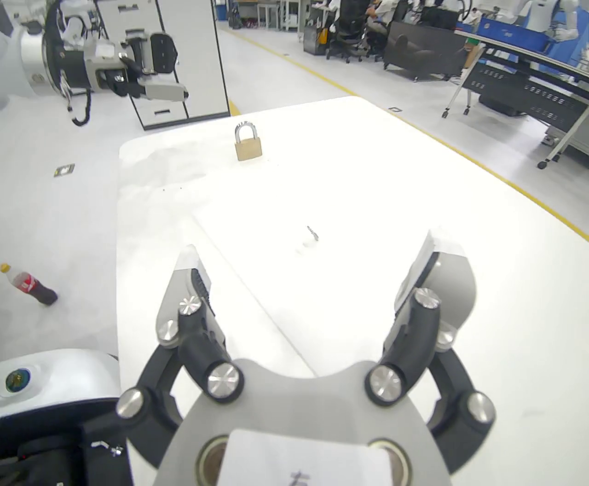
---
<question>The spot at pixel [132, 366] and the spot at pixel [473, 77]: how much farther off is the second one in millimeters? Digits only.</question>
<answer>1698</answer>
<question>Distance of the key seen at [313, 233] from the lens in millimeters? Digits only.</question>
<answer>282</answer>
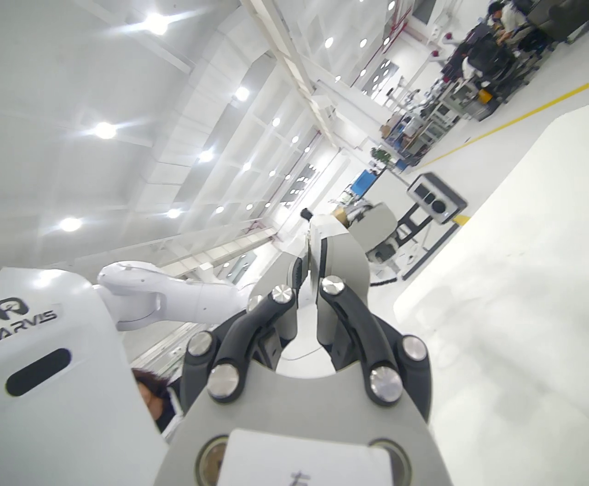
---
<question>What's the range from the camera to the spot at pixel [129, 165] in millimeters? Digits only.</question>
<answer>3254</answer>
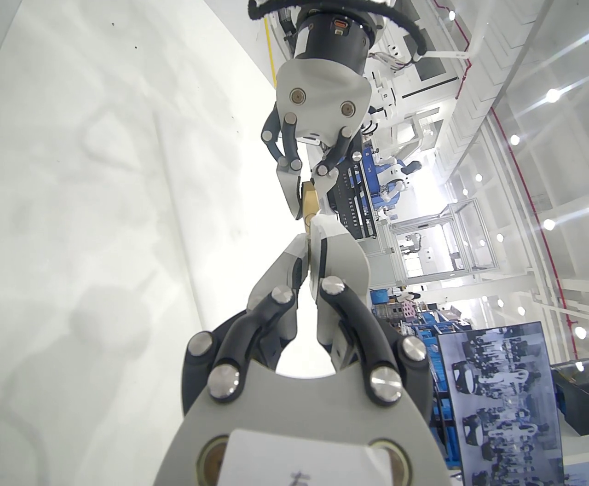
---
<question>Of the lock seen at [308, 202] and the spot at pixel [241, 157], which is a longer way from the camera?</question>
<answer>spot at pixel [241, 157]</answer>
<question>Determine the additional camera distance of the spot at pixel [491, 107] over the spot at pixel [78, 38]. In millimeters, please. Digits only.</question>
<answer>4365</answer>
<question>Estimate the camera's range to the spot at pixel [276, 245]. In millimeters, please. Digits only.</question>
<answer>389</answer>
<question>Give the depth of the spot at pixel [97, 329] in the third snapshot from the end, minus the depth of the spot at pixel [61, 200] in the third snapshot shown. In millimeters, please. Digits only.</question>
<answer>737</answer>
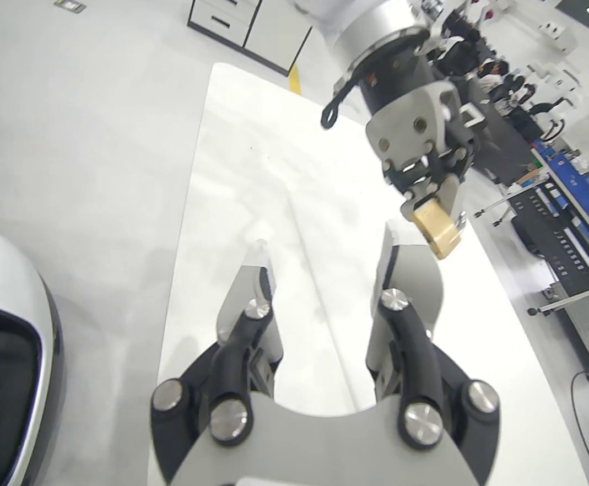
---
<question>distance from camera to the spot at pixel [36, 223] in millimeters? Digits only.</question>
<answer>870</answer>
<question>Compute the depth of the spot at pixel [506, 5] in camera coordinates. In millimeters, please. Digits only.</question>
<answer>4434</answer>
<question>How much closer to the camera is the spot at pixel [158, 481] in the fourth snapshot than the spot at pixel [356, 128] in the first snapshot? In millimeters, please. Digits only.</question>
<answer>311</answer>
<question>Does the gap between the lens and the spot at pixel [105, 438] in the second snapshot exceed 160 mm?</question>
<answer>yep</answer>
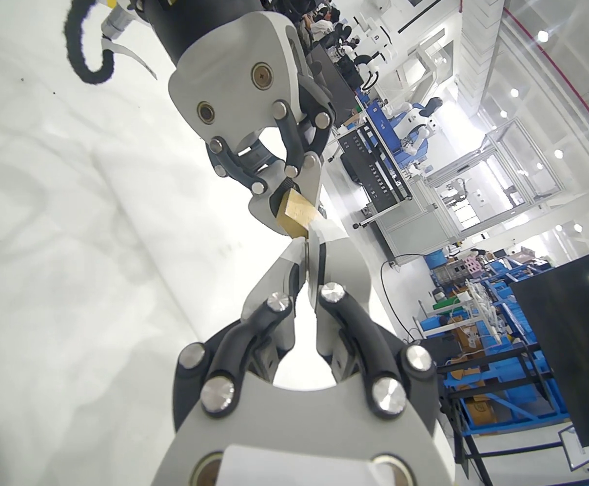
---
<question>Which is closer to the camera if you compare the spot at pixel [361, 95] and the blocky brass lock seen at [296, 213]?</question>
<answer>blocky brass lock seen at [296, 213]</answer>
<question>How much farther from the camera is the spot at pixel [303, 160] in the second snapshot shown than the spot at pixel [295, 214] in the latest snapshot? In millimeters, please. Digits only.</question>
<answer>6409</answer>
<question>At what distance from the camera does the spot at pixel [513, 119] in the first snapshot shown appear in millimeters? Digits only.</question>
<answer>2232</answer>
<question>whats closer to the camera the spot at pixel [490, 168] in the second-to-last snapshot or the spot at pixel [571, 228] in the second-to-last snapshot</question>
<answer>spot at pixel [571, 228] in the second-to-last snapshot</answer>
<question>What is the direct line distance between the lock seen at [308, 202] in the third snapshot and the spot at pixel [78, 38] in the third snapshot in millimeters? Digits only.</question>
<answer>245</answer>
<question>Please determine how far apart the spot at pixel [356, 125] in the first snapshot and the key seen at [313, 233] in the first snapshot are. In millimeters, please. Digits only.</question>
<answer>332</answer>
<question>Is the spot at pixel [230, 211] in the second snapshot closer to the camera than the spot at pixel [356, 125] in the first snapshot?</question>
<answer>nope</answer>
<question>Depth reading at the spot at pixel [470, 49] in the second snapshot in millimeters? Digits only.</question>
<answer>3047</answer>
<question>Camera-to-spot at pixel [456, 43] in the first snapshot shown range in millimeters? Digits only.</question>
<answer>2703</answer>
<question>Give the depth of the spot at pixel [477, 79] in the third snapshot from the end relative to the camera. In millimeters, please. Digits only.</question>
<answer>4299</answer>
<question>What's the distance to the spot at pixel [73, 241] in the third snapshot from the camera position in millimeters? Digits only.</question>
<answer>140</answer>
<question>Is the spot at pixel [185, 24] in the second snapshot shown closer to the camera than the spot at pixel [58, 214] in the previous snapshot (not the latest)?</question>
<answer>nope</answer>
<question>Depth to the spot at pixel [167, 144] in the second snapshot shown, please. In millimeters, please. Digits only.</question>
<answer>3319</answer>
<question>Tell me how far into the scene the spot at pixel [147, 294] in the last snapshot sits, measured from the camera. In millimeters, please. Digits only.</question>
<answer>201</answer>
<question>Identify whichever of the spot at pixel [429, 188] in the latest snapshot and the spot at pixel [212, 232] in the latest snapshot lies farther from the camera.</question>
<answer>spot at pixel [429, 188] in the latest snapshot</answer>
